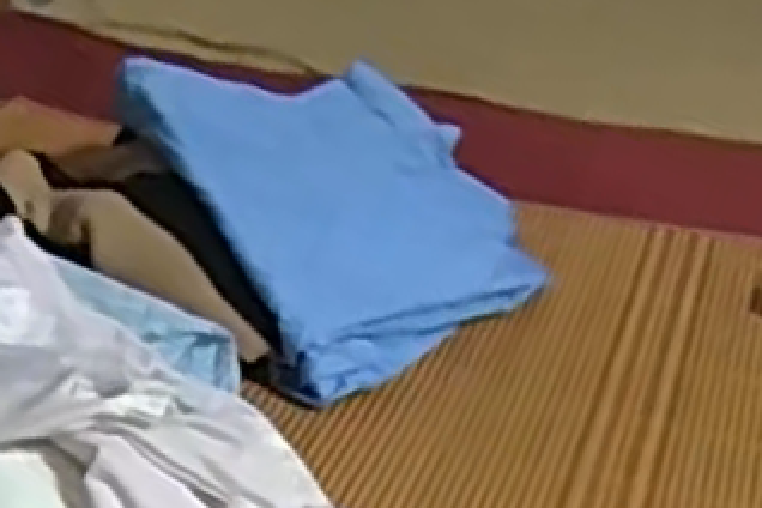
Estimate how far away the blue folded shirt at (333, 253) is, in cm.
106.7
